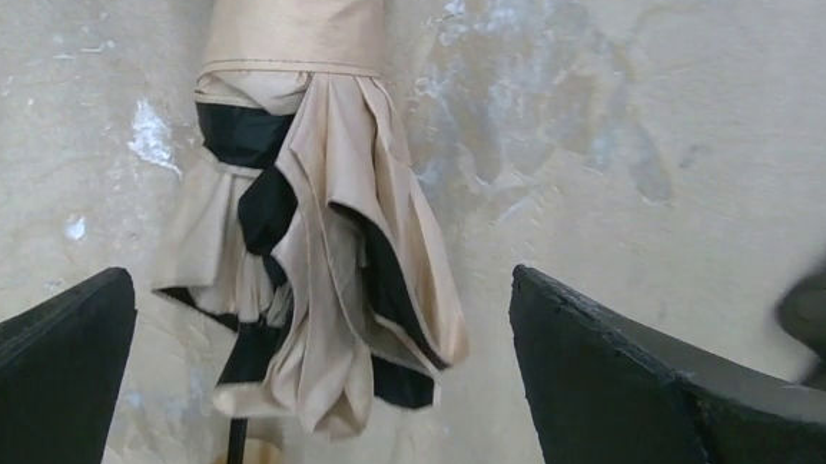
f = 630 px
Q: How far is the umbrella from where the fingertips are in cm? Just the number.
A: 1.6
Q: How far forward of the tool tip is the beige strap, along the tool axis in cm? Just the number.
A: 6.1
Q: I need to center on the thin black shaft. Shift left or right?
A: left
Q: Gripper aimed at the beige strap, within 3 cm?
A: no
